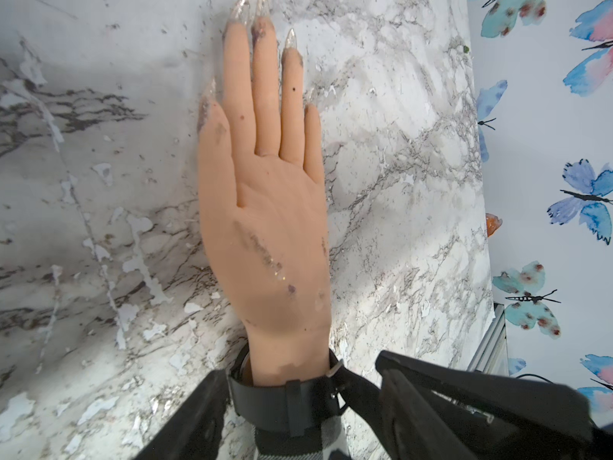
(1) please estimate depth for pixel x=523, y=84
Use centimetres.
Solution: 50.0 centimetres
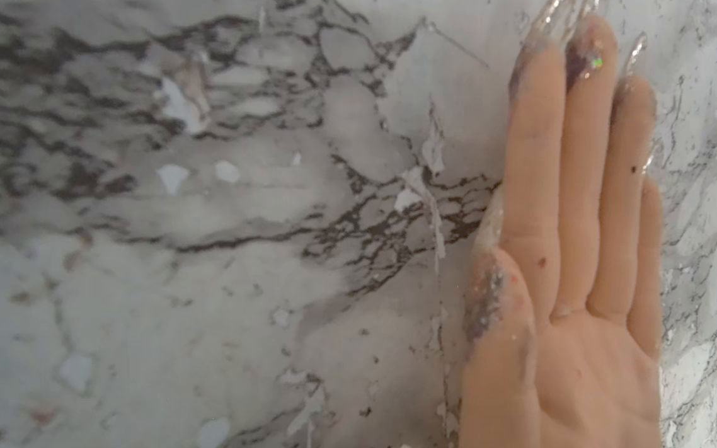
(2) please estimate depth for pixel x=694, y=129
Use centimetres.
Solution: 17.0 centimetres
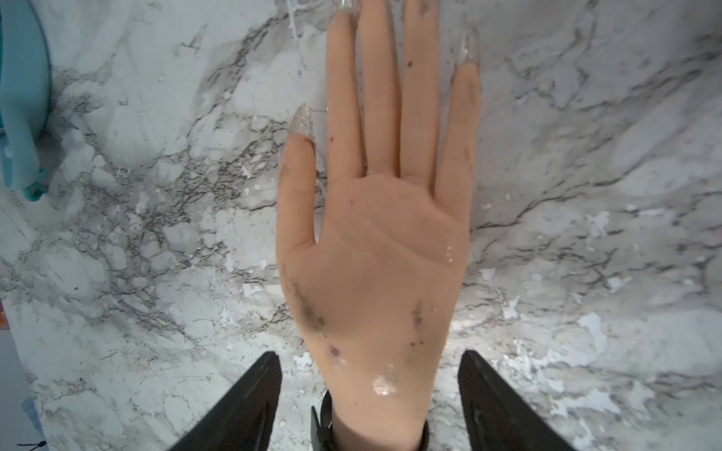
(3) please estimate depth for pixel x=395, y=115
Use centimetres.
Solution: 10.7 centimetres
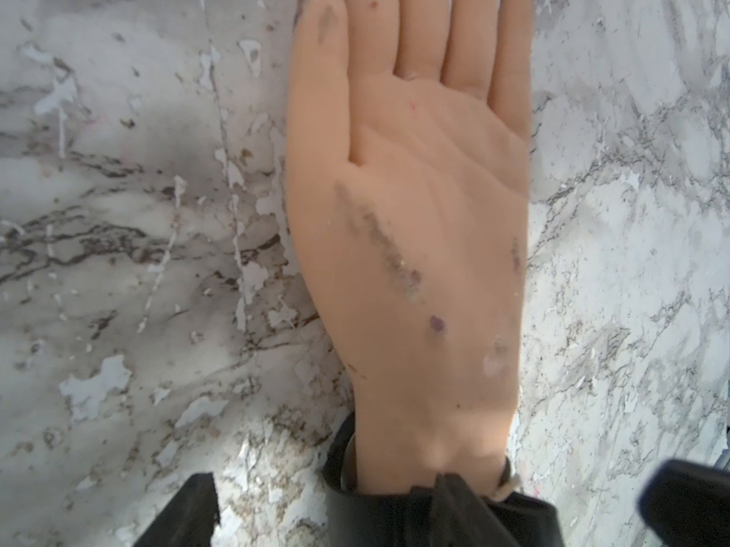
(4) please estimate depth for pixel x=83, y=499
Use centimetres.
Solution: 8.4 centimetres
